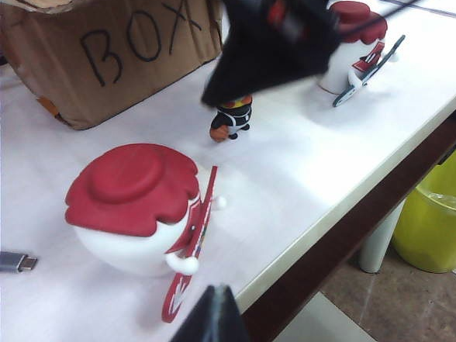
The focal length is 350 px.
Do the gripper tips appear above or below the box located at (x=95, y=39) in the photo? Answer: Below.
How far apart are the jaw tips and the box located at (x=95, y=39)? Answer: 0.262 m.
